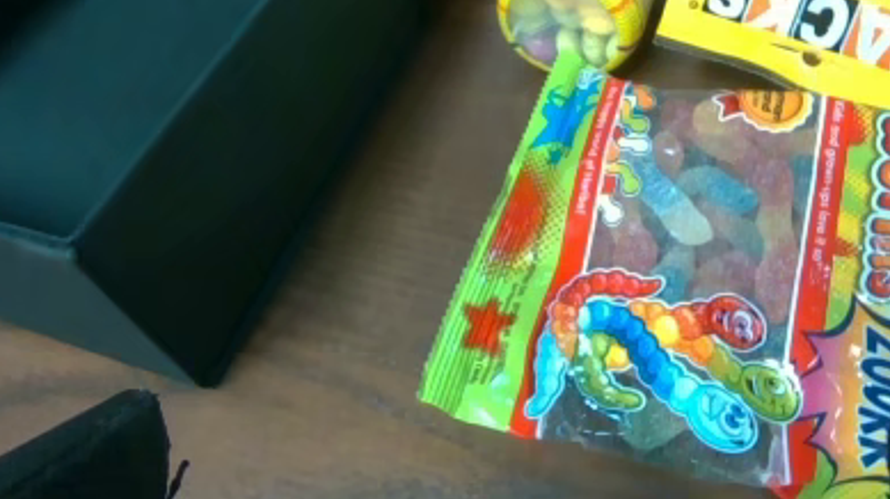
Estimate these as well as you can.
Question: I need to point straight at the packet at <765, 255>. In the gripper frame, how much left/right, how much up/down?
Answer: right by 2.7 in; down by 1.4 in

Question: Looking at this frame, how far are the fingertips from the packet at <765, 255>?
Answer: 5.3 in

